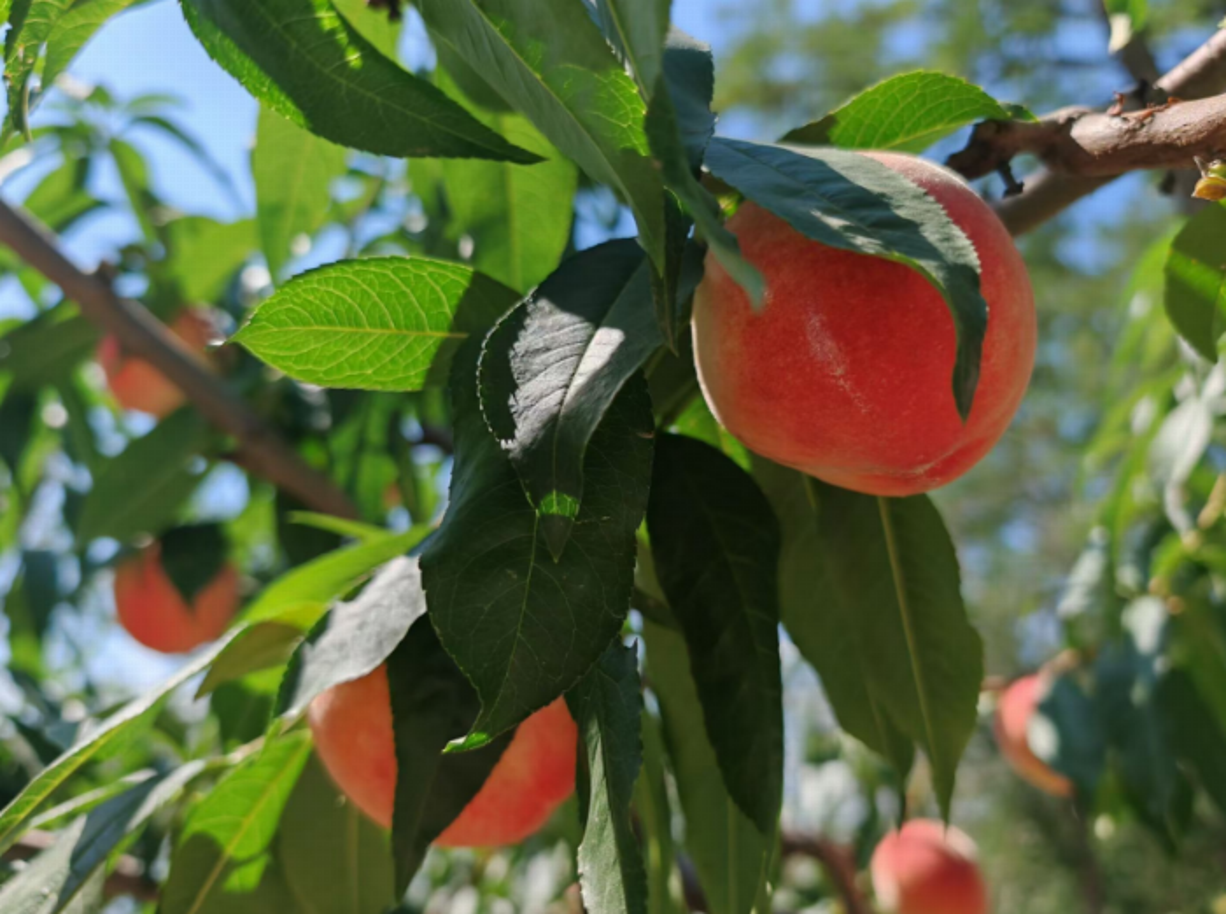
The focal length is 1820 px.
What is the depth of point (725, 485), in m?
0.45
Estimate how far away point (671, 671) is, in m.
0.50
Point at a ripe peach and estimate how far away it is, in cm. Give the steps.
Position in the image: (862, 349)
Endpoints: (697, 356), (1034, 345)
Apparent size = sqrt((1034 - 697)^2 + (356 - 345)^2) = 337 px
Physical size: about 7.2 cm
Distance = focal length * physical size / apparent size = 1820 * 7.2 / 337 = 38.9 cm
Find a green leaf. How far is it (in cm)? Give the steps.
Position in the image: (521, 569)
Endpoints: (479, 745), (629, 384)
Apparent size = sqrt((629 - 479)^2 + (745 - 384)^2) = 391 px
Physical size: about 8.0 cm
Distance = focal length * physical size / apparent size = 1820 * 8.0 / 391 = 37.2 cm
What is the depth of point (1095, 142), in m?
0.42
